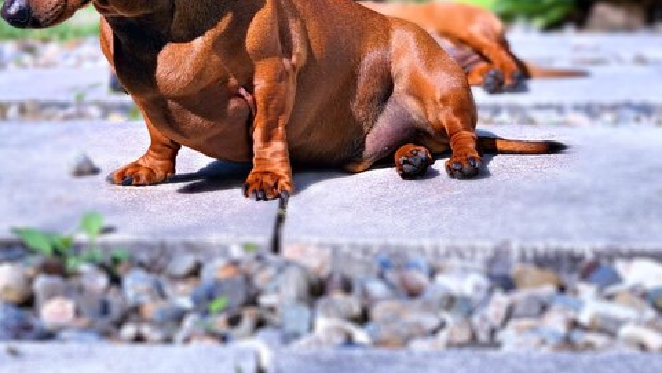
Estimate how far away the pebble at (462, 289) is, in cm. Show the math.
Edge pixels: (439, 272), (486, 297)
True span ≈ 6.2 cm
Span in the image = sqrt((486 - 439)^2 + (297 - 272)^2) = 53 px
Focal length ≈ 1040 px
Distance from the camera = focal length * true span / span in the image = 1040 * 6.2 / 53 = 121.7 cm
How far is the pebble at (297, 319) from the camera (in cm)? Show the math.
Edge pixels: (294, 300), (294, 338)
True span ≈ 5.4 cm
Span in the image = 338 - 300 = 38 px
Distance from the camera = focal length * true span / span in the image = 1040 * 5.4 / 38 = 147.8 cm
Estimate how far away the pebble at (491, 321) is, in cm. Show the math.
Edge pixels: (507, 294), (477, 342)
True span ≈ 8.0 cm
Span in the image = sqrt((507 - 477)^2 + (342 - 294)^2) = 57 px
Distance from the camera = focal length * true span / span in the image = 1040 * 8.0 / 57 = 146.0 cm
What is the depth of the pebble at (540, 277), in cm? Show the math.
Edge pixels: (511, 276), (559, 276)
True span ≈ 4.9 cm
Span in the image = 559 - 511 = 48 px
Distance from the camera = focal length * true span / span in the image = 1040 * 4.9 / 48 = 106.2 cm
